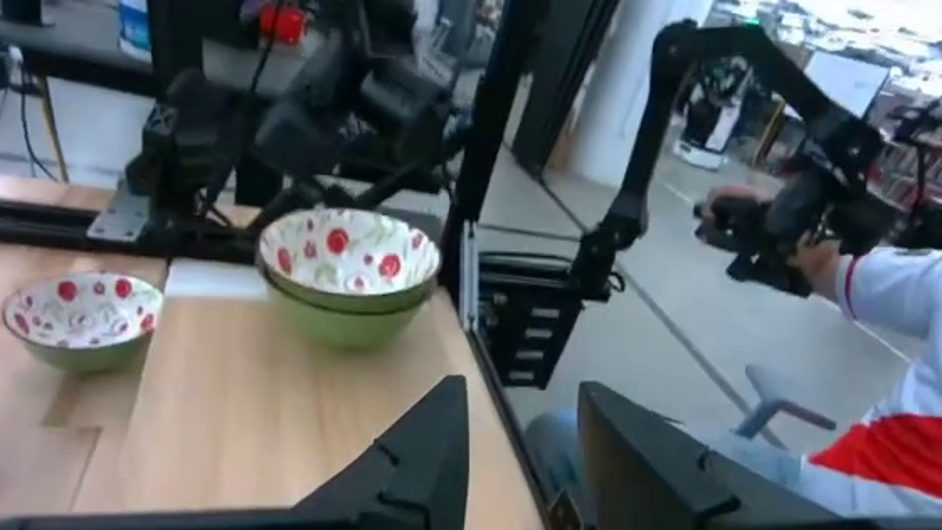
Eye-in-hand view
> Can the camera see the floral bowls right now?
yes
